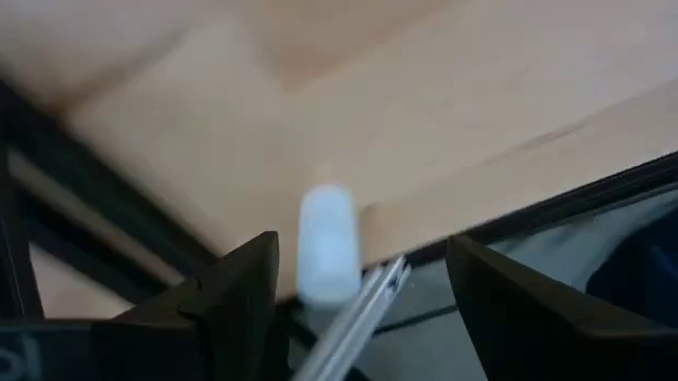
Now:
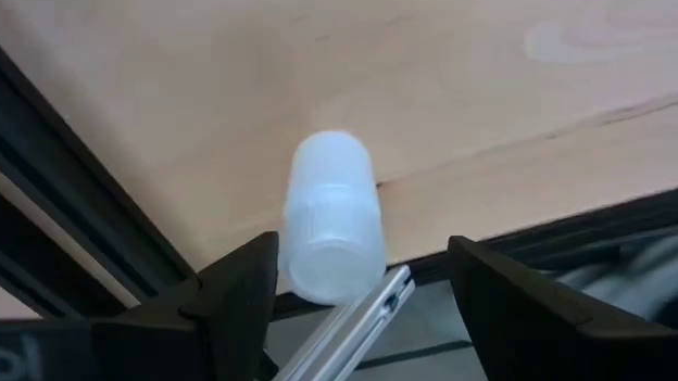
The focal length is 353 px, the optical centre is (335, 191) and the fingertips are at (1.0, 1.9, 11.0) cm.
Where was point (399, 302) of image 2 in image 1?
[399, 283]
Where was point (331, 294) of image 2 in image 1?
[332, 300]
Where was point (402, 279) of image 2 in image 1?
[400, 266]
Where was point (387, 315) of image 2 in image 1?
[391, 294]
